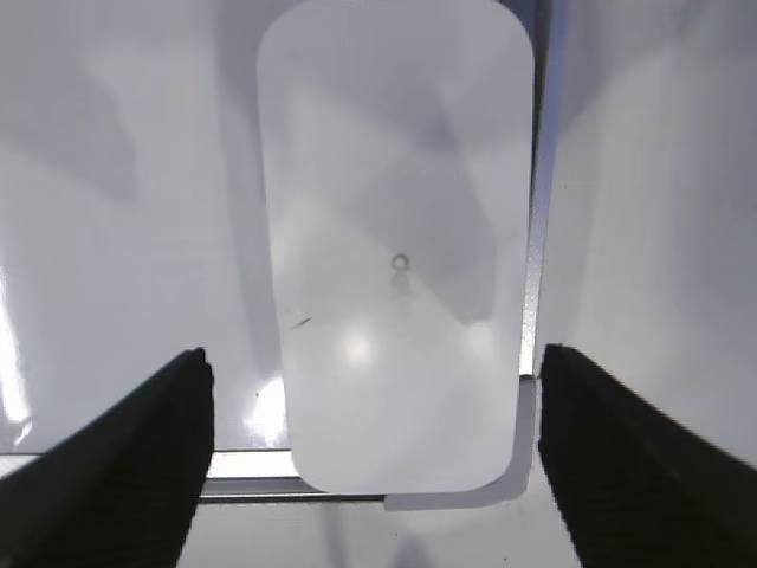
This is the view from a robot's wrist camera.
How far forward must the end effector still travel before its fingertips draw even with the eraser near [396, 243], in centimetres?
2.6
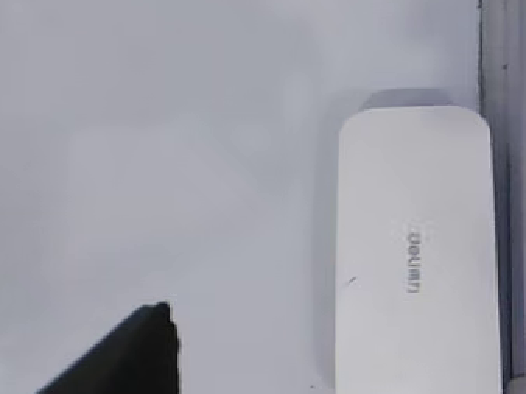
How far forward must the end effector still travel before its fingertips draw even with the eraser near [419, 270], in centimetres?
14.7
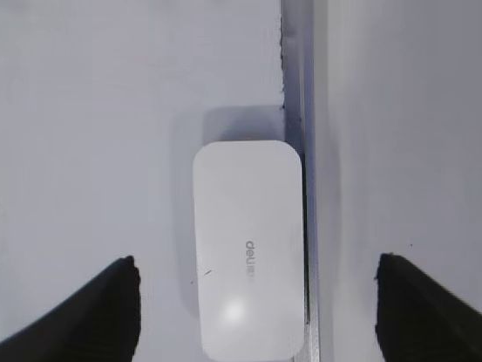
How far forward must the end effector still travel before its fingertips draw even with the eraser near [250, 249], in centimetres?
10.8
